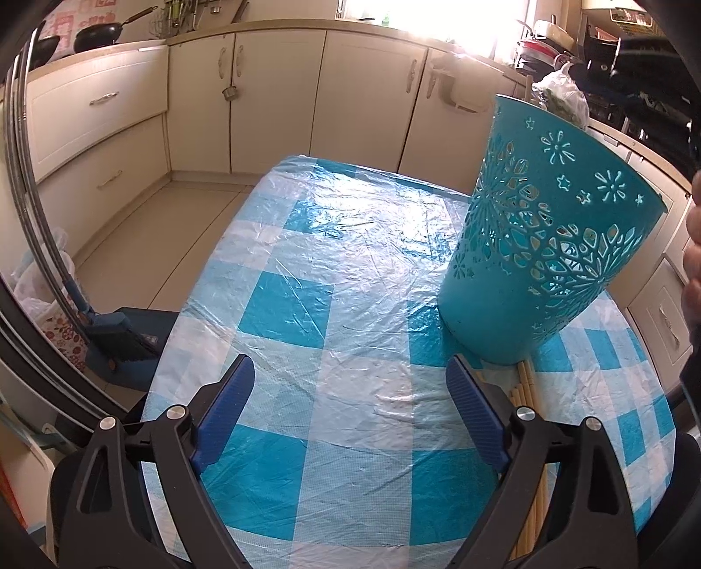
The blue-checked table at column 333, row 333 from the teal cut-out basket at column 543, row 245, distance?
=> 5.2 inches
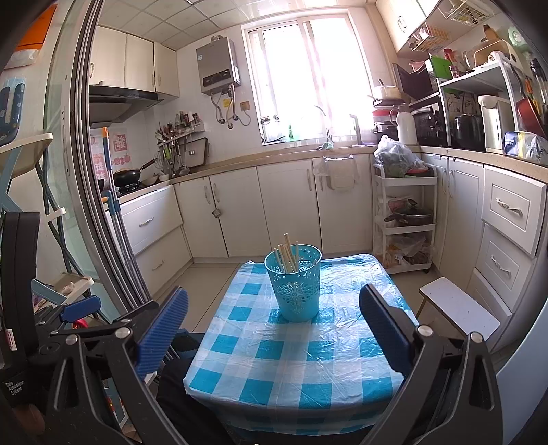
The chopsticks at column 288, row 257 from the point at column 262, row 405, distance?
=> 13.7 inches
